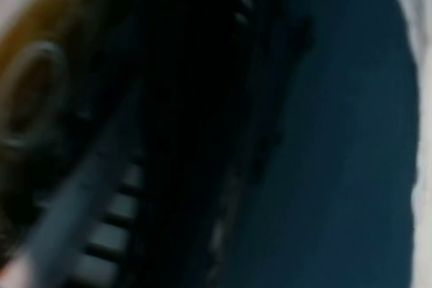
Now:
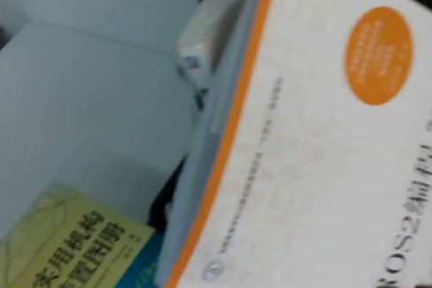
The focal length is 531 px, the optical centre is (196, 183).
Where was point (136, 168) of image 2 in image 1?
out of view
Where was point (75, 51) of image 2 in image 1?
out of view
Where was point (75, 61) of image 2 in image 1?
out of view
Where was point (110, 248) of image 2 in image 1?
out of view
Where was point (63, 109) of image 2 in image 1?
out of view
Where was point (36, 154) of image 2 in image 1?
out of view
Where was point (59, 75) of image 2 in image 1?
out of view
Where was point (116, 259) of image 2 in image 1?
out of view
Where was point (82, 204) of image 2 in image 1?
out of view
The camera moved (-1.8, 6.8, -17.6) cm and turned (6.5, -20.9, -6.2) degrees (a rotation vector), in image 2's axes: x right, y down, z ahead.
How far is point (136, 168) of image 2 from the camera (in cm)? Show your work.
Match in image 1: out of view, so can't triangulate
Depth: about 59.5 cm
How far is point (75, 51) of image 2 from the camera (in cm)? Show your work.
Match in image 1: out of view, so can't triangulate
Depth: about 73.5 cm
